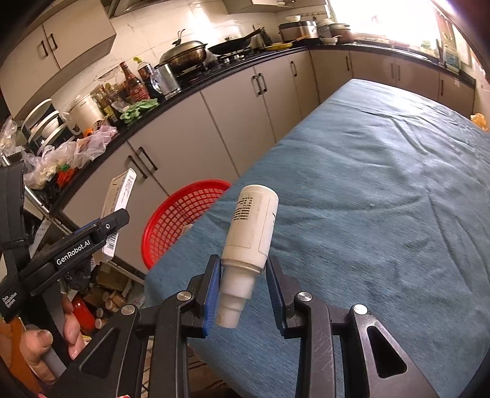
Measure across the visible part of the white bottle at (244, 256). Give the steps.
True span ≈ 2.7 cm
Edges: (223, 250), (265, 262)
Span in pixels = √((265 − 223)² + (262 − 250)²) = 44 px
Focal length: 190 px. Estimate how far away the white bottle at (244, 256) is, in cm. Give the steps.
Distance = focal length × true span ÷ span in pixels = 190 × 2.7 ÷ 44 = 11.7 cm
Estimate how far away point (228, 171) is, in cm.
104.8
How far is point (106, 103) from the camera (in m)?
0.63
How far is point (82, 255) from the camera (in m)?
0.10
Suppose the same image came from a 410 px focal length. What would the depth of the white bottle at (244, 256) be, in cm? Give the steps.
Distance = focal length × true span ÷ span in pixels = 410 × 2.7 ÷ 44 = 25.2 cm
